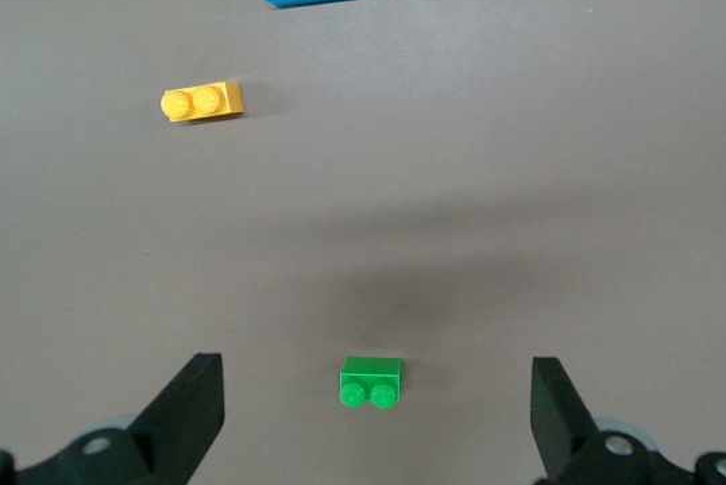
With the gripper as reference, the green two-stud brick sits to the left.
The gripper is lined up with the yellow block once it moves 18 centimeters to the left and 10 centimeters up.
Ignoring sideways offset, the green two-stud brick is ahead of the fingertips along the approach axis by 36 centimeters.
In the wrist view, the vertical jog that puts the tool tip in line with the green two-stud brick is 19 centimeters down.
